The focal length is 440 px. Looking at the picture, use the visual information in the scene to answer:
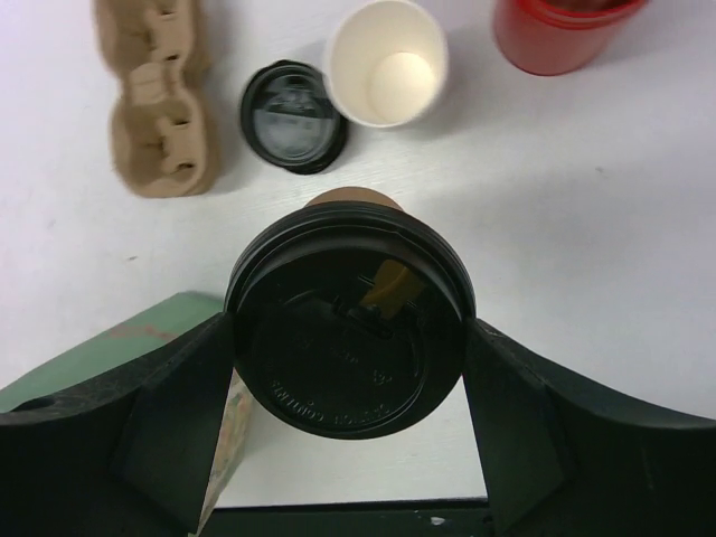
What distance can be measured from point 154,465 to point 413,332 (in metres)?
0.083

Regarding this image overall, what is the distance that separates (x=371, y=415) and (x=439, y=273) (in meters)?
0.059

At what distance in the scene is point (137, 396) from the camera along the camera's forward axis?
0.078m

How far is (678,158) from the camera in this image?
1.242 ft

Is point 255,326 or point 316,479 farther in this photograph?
point 316,479

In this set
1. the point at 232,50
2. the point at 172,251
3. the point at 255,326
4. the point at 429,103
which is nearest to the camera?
the point at 255,326

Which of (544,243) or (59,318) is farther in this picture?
(59,318)

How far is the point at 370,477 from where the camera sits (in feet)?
1.701

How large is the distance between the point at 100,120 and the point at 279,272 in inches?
19.74

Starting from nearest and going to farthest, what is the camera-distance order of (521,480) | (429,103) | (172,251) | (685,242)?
(521,480), (429,103), (685,242), (172,251)

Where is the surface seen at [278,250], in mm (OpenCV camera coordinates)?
(-24, -5, 139)

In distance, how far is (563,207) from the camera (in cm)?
41.0

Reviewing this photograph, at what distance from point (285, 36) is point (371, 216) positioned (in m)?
0.383

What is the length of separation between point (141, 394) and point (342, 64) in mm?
310

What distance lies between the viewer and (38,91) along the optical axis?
1.729 ft

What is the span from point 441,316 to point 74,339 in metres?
0.614

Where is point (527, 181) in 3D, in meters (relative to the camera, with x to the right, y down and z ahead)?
(0.162, -0.080, 0.413)

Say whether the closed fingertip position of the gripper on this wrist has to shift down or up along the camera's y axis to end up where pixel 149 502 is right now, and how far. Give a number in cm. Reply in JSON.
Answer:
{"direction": "down", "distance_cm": 2.5}

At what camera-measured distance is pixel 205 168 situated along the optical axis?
1.373ft

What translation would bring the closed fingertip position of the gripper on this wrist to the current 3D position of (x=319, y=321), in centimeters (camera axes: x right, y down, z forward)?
(-0.9, -0.1, -0.7)

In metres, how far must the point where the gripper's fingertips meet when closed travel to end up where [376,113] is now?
0.302

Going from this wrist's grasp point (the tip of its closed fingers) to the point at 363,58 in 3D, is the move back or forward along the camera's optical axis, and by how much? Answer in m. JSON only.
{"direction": "forward", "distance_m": 0.204}

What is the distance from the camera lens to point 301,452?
21.08 inches

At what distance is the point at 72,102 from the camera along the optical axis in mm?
518

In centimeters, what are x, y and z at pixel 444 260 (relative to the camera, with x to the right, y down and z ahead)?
(2.8, -0.2, 13.9)

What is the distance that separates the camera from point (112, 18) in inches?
16.46
